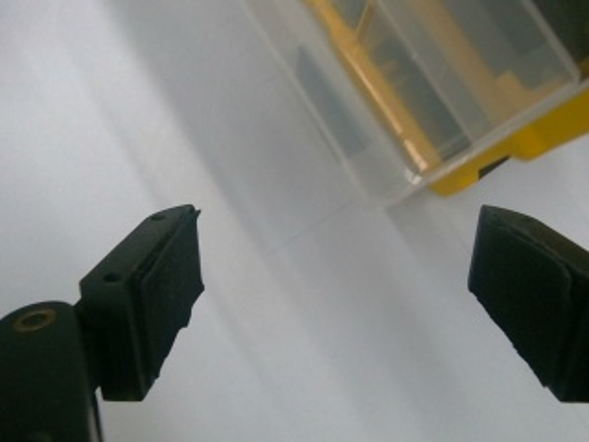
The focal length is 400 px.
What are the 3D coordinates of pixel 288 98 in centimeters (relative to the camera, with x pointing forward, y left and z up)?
(32.6, 0.5, 10.0)

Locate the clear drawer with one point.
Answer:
(429,102)

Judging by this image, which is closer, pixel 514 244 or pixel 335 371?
pixel 514 244

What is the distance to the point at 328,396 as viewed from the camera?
29.7cm

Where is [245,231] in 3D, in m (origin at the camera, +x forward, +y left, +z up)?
(0.310, 0.037, -0.008)

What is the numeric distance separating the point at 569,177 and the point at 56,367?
1.279 ft

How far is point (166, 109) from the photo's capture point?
1.043ft

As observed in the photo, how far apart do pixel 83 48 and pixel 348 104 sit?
0.217m

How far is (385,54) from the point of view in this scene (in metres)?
0.280

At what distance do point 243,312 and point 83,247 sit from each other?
12.9cm

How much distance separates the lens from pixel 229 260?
30.6 cm

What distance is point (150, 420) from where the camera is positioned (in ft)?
0.945

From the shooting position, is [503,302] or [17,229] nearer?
[503,302]

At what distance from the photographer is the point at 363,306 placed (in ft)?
1.010

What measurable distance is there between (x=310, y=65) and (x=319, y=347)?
0.741ft

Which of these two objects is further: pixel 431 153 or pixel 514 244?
pixel 431 153

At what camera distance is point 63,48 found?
319 mm

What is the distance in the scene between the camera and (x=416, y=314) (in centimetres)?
31.0
